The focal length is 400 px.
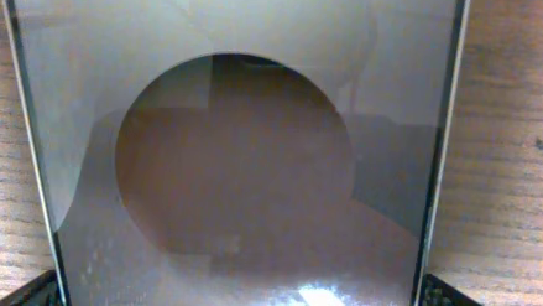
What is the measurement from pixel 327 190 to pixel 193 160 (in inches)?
1.03

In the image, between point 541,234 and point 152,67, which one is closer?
point 152,67

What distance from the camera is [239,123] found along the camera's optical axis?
0.073 meters

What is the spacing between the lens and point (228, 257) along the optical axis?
0.082 metres

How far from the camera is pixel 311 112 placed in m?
0.073

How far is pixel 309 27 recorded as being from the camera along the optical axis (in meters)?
0.067

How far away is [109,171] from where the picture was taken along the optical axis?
0.246ft

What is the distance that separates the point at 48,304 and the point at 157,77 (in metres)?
0.056

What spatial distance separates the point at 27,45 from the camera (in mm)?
67

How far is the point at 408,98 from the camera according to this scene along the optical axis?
0.073 meters

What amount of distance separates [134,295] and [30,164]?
36mm

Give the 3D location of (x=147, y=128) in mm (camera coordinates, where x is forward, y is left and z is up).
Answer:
(72, 23, 5)

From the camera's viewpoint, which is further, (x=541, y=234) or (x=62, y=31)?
(x=541, y=234)

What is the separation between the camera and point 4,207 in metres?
0.086

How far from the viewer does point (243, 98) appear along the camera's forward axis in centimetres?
7.1

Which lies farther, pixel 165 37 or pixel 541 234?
pixel 541 234

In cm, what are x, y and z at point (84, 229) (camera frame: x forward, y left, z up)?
(7.9, 3.8, -1.6)

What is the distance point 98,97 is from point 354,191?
5.1 cm

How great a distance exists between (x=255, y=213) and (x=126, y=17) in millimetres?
42

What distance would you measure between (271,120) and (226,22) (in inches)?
0.73

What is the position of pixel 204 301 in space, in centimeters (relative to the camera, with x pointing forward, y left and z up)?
(8.5, 1.4, -3.2)
